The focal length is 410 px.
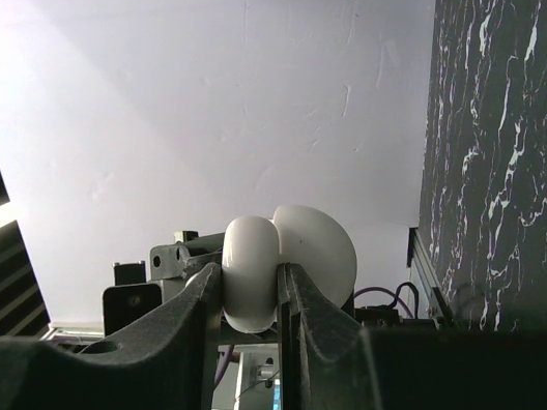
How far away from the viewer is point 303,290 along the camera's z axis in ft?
0.359

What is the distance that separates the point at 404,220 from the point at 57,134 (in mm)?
769

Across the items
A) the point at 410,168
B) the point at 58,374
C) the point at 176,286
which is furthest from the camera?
the point at 410,168

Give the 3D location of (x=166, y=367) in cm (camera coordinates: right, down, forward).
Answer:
(-1.6, 2.4, 6.0)

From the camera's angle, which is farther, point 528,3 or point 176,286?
point 528,3

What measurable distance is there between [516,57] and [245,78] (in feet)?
1.687

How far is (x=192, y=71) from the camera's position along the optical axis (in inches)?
31.54

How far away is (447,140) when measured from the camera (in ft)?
1.981

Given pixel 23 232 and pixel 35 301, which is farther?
pixel 35 301

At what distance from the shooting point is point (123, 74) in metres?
0.822

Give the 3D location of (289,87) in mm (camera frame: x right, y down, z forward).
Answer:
(30, -223, 784)

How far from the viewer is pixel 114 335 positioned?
7.9 centimetres

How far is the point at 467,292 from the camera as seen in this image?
496mm

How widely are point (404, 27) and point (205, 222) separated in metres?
0.553

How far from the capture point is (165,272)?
0.266 metres

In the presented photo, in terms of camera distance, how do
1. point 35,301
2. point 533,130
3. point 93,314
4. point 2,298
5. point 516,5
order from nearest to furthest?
point 533,130 < point 516,5 < point 93,314 < point 2,298 < point 35,301

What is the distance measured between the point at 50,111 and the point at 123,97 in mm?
177

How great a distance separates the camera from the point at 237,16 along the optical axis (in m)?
0.751

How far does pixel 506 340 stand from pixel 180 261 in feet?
0.752

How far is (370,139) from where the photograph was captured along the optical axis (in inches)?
31.33

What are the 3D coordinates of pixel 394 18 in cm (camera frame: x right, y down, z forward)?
(20.9, -32.3, 71.4)

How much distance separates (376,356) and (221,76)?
81.0 cm

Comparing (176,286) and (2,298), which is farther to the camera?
(2,298)
